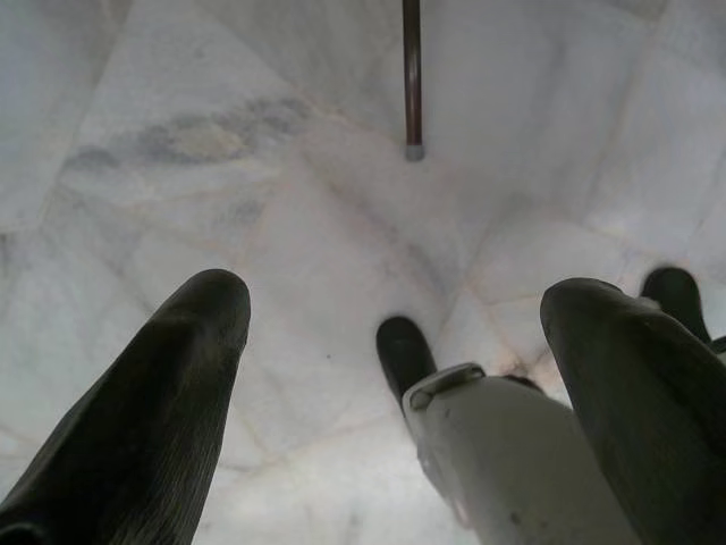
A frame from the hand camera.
(1) Is pixel (190,374) more than 10 cm from where the picture was taken? Write 1 for yes and 0 for no.
Solution: 0
(2) Can you tell if pixel (190,500) is closer to the camera than pixel (489,193)? Write 1 for yes and 0 for no.
Solution: 1
(3) How far is pixel (133,108) from me, looking through this camera, in cm?
Solution: 63.4 cm
(4) What distance separates pixel (489,193) from pixel (241,503), in cm?
Solution: 53.3 cm
